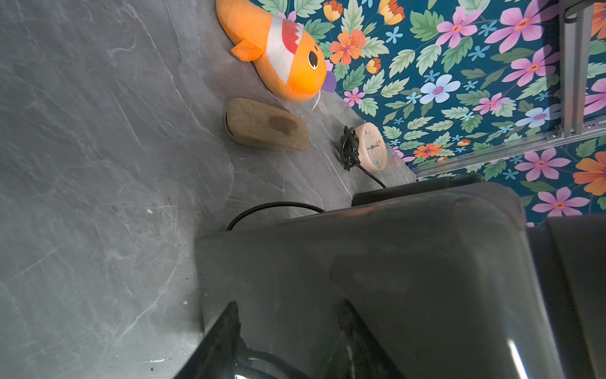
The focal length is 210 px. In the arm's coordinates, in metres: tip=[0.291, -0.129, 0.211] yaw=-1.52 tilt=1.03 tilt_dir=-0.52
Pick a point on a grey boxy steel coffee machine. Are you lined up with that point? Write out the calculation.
Grey boxy steel coffee machine: at (376, 269)
Where the gripper would land if lowered vertically: (172, 287)
Offset right in the picture: about 0.015 m
Offset up in the picture: about 0.015 m
Picture right, in the arm's axes = (cos(yaw), sin(yaw)) = (cos(-1.52), sin(-1.52)) = (0.051, -0.999)
Picture up, in the arm's axes = (-sin(yaw), cos(yaw)) = (0.999, 0.051)
Move = offset right * picture right + offset up * picture up = 0.015 * (0.051, -0.999) + 0.015 * (0.999, 0.051) = (0.016, -0.014) m
Target = tip + move = (0.291, -0.129) + (0.016, -0.014) = (0.307, -0.143) m
Length of the move = sqrt(0.016^2 + (-0.014)^2) = 0.021 m
Lined up (within 0.02 m)? 0.021 >= 0.02, so no
